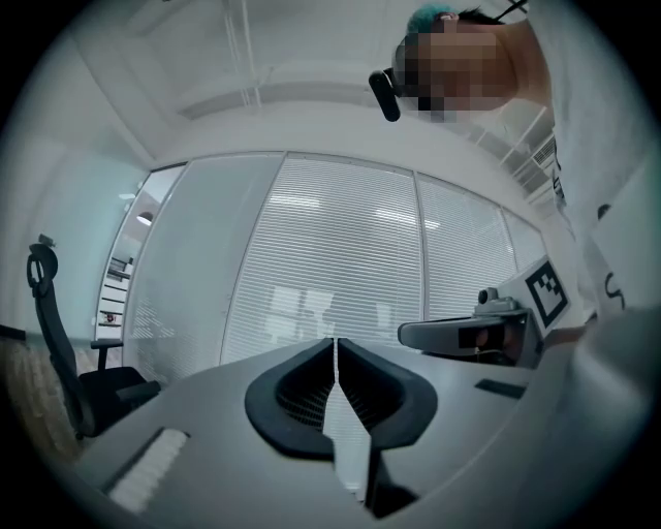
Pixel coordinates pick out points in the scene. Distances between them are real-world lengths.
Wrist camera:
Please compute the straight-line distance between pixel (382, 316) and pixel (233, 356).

~33.9 inches

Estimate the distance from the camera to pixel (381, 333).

~30.9 inches

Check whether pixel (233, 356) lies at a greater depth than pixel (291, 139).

no

